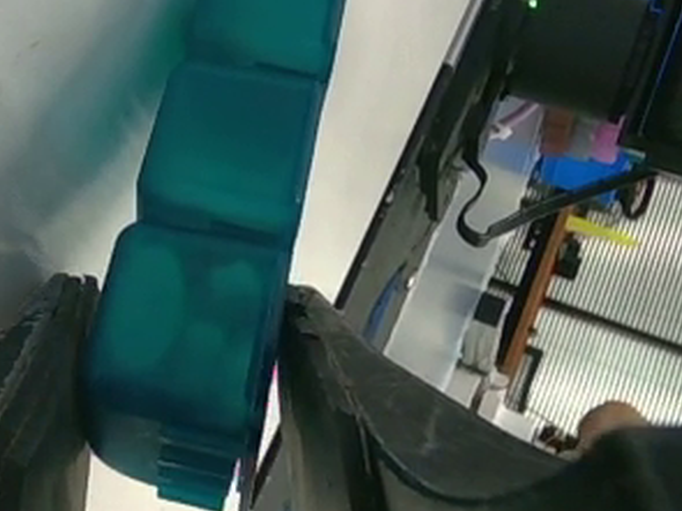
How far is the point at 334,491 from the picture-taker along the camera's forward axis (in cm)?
9.3

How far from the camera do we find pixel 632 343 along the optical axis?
4.327m

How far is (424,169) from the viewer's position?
0.411 metres

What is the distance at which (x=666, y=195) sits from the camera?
14.522 ft

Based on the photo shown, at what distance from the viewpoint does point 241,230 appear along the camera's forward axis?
0.129 meters

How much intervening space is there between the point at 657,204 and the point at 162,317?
4558 mm

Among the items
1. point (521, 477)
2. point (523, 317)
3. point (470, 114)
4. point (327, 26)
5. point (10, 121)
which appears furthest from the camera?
point (523, 317)

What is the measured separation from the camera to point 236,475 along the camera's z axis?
134mm

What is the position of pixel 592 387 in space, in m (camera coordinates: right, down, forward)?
(1.099, 0.575, 4.289)

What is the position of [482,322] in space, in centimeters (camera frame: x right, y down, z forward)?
(13.1, 6.2, 90.2)

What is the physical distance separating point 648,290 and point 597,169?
352.7cm

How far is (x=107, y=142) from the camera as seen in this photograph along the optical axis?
0.145 meters

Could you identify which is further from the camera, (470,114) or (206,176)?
(470,114)

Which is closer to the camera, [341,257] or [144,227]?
[144,227]

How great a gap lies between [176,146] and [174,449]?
0.140 feet

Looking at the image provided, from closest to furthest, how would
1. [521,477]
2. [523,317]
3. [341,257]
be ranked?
[521,477]
[341,257]
[523,317]

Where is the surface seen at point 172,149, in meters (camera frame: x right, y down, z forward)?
(-0.024, -0.015, 0.128)

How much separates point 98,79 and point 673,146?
33.7cm

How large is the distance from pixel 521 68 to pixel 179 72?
13.22 inches

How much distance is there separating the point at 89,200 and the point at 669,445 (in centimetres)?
12.2

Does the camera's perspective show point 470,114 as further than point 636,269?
No

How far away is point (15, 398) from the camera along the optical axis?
0.090 metres

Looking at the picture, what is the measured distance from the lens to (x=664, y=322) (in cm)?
432.6
